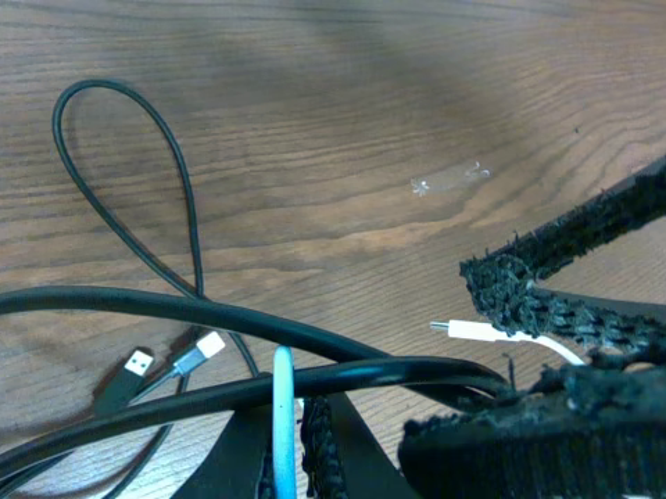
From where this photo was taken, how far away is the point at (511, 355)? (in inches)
14.5 in
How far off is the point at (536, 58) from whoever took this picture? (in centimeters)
46.3 cm
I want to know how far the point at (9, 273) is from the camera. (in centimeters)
23.4 cm
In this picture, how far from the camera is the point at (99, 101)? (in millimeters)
274 mm
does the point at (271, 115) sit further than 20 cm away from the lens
yes
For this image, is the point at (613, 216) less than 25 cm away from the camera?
yes
